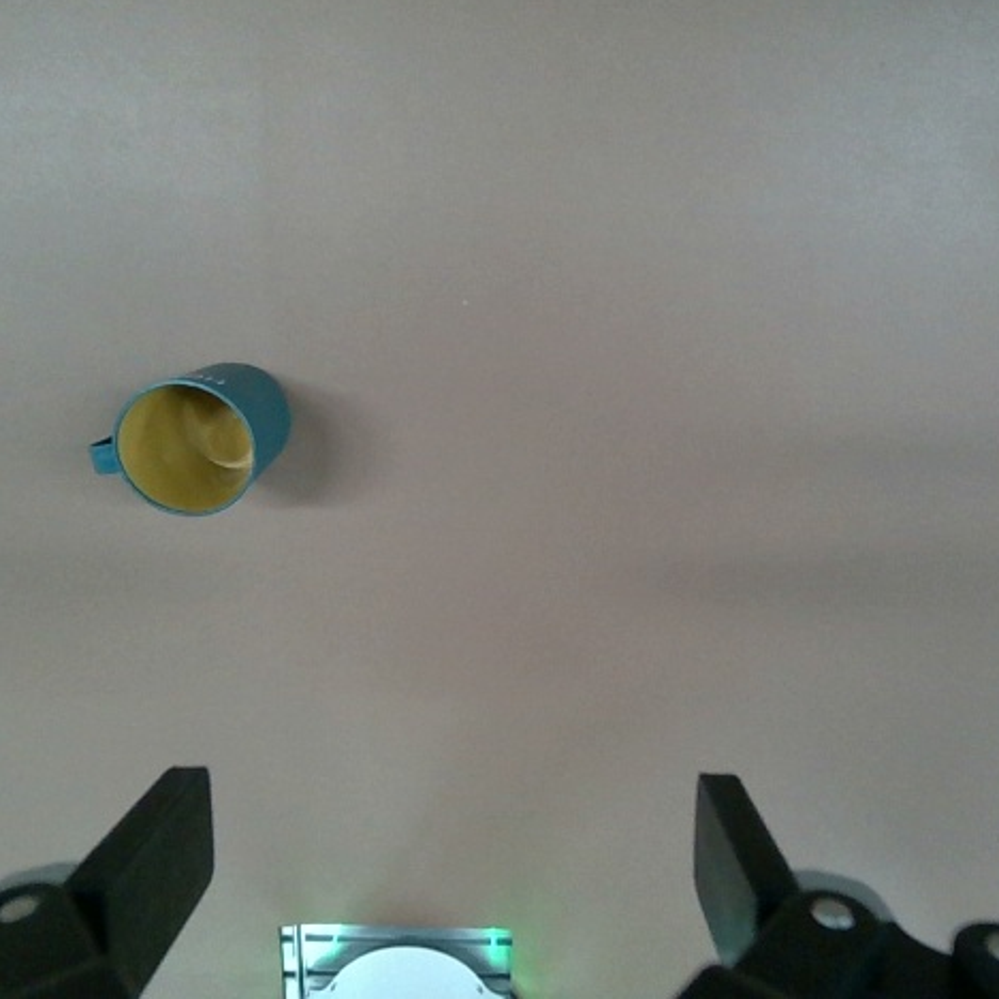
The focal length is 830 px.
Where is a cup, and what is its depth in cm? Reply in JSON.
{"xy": [195, 438], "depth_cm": 55.9}
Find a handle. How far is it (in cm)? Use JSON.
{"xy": [105, 453], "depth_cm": 49.4}
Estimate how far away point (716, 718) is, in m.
0.64
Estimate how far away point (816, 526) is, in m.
0.59
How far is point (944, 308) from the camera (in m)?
0.55
